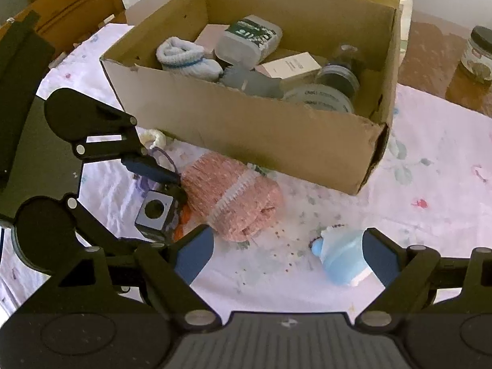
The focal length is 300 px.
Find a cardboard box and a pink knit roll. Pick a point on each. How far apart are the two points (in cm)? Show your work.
Cardboard box: pixel (333, 150), depth ≈ 24.3 cm
Pink knit roll: pixel (237, 201), depth ≈ 24.8 cm
Offset across the image ≈ 9.0 cm
Depth offset = 24.8 − 24.3 = 0.5 cm
Distance = √(offset across the image² + depth offset²) = √(9.0² + 0.5²) = 9.0 cm
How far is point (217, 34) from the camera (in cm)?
40.7
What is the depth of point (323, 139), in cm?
23.5
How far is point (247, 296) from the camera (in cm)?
23.1
